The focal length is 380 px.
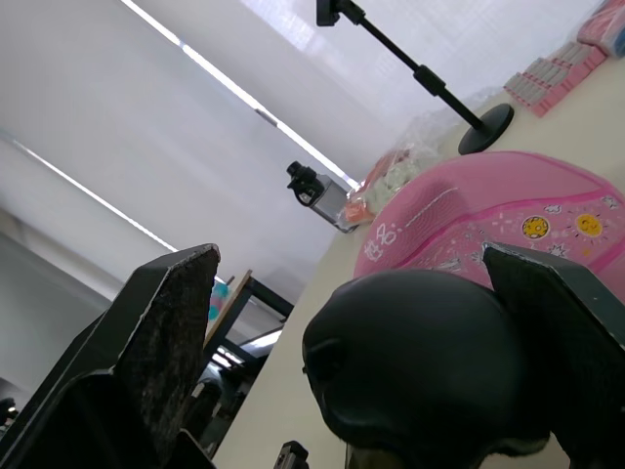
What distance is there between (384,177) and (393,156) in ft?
0.164

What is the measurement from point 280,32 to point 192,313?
865 mm

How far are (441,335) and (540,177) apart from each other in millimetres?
163

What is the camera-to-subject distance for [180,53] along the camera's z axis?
3.417ft

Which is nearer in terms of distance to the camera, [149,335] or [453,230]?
[149,335]

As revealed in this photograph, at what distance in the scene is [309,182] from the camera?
0.847m

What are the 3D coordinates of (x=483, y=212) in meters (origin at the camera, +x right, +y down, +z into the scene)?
(0.091, -0.010, 0.204)

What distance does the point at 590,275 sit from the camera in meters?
0.068

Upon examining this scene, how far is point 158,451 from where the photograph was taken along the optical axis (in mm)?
65

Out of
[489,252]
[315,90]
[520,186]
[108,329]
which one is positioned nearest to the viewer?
[108,329]

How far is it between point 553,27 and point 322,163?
1.962ft

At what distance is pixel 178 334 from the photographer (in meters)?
0.074

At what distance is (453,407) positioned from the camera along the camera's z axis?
0.203ft

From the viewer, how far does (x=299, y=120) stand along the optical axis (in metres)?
0.963

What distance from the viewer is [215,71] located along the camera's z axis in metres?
1.024

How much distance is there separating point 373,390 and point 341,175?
997 mm

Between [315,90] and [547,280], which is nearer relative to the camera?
[547,280]

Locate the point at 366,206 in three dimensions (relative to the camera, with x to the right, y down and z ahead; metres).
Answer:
(0.100, -0.046, 0.714)

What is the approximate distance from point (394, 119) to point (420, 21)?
0.735 feet

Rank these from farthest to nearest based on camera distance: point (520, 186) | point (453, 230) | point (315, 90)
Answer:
point (315, 90) → point (453, 230) → point (520, 186)

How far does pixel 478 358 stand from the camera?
0.067m

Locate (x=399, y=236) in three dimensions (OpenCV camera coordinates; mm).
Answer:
(58, 4, 257)

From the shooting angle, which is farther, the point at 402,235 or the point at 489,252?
the point at 402,235
